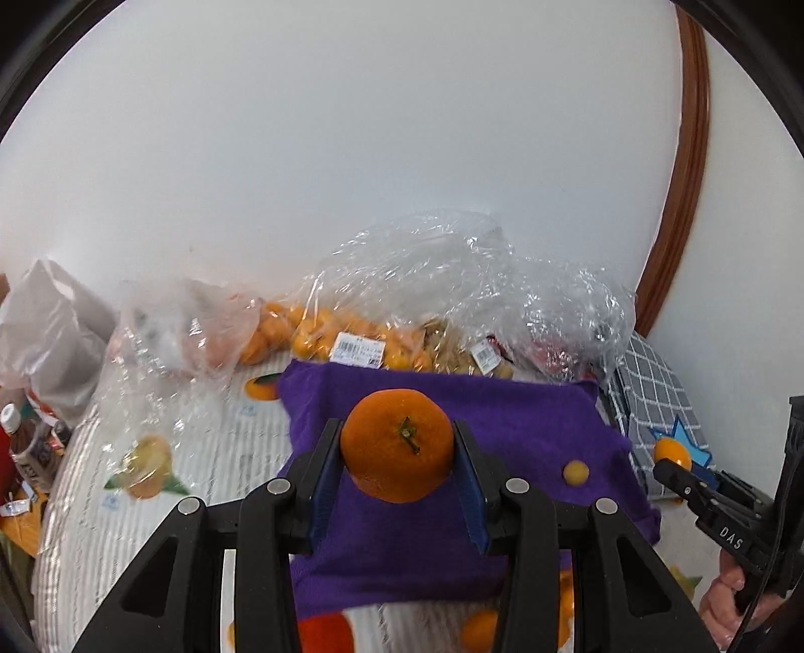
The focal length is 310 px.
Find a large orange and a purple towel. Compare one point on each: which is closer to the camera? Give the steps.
Large orange: pixel (397, 445), depth ≈ 9.8 cm
Purple towel: pixel (381, 552), depth ≈ 18.7 cm
Depths: 9.8 < 18.7
Answer: large orange
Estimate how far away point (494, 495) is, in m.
0.07
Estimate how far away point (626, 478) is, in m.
0.24
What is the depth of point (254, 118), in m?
0.27
